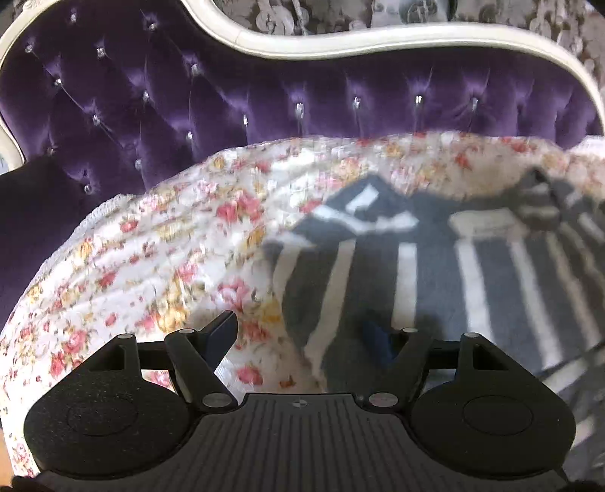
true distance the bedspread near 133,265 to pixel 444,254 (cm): 27
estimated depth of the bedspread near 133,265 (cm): 25
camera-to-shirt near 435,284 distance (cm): 16
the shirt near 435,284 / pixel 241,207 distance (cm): 19
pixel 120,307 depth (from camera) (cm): 21
